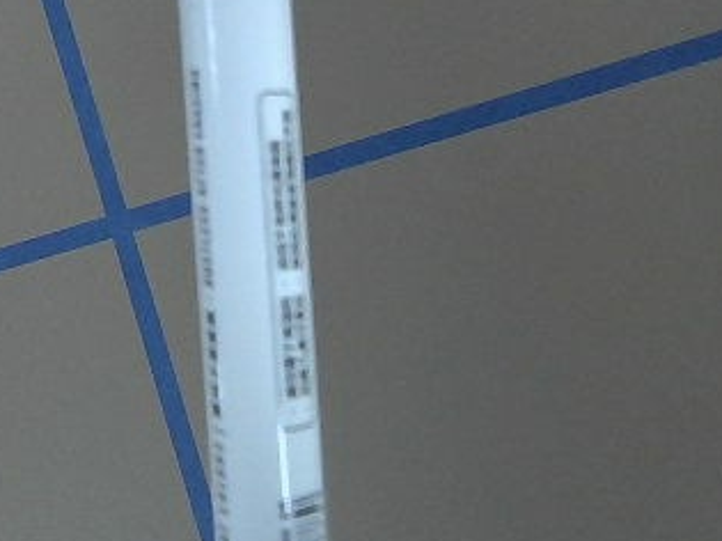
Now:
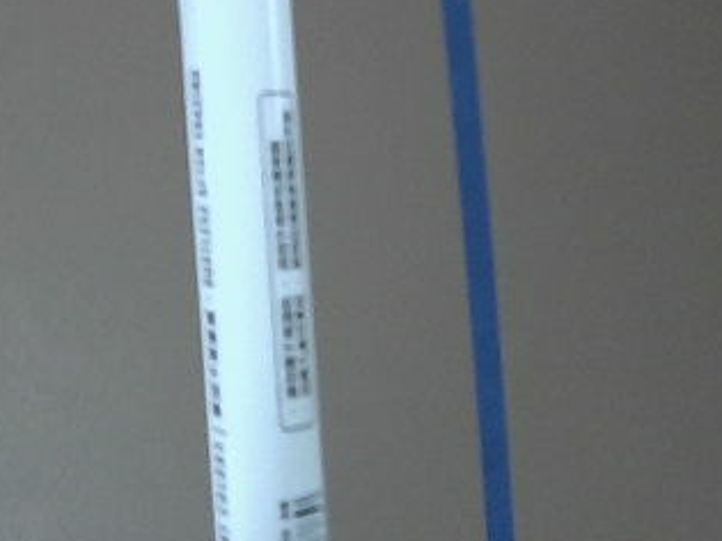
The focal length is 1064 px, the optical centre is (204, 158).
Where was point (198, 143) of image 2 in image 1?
moved
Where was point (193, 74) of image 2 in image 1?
moved
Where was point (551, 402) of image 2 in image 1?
out of view
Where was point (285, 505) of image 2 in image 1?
moved
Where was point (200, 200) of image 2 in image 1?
moved
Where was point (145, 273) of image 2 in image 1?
out of view
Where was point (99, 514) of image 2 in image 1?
out of view
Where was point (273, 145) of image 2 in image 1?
moved
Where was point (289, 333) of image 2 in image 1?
moved
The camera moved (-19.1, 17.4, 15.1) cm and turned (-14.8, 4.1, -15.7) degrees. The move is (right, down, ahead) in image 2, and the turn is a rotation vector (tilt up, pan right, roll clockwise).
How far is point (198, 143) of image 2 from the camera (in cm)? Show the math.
Match in image 1: it moved, so can't triangulate
Estimated depth ≈ 13.2 cm
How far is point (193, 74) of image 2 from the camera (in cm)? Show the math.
Match in image 1: it moved, so can't triangulate
Estimated depth ≈ 13.2 cm
